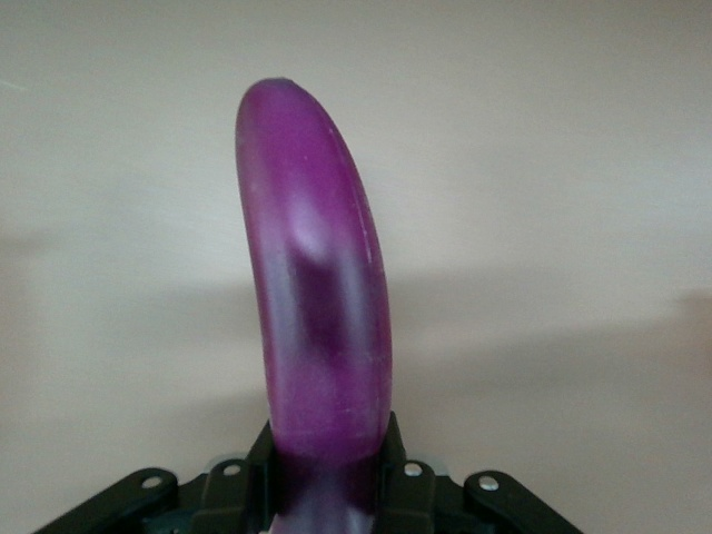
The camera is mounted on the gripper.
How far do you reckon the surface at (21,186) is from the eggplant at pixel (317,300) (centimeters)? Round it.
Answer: 20 cm
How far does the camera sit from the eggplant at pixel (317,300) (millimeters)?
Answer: 115 mm
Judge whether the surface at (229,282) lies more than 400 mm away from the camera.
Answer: no
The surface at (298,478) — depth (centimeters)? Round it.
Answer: 12 cm
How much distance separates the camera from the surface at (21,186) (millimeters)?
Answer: 218 mm
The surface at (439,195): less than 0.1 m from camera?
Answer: no
